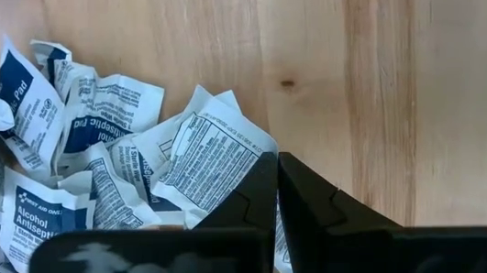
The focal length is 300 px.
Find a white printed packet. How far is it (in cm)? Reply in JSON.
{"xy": [134, 169], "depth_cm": 12.6}
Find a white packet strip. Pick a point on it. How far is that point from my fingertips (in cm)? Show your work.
Where the fingertips would meet: at (283, 166), depth ≈ 10.9 cm
White packet strip: at (24, 90), depth ≈ 11.6 cm
Forward = object depth - fingertip depth = 11.6 - 10.9 = 0.7 cm
Right of the fingertips ≈ -10.2 cm
Down from the fingertips ≈ -2.9 cm
Total distance = √(forward² + right² + down²) = √(0.7² + (-10.2)² + (-2.9)²) = 10.6 cm
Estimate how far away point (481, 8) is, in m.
0.10
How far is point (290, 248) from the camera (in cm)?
8.8
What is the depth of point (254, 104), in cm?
12.3
